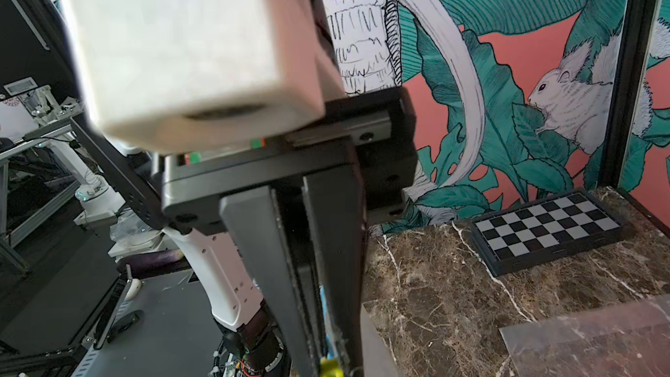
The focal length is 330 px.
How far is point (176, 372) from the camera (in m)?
0.638
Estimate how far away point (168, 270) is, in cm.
86.7
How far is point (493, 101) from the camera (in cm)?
67.8
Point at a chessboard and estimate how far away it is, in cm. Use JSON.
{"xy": [559, 225], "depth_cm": 63.1}
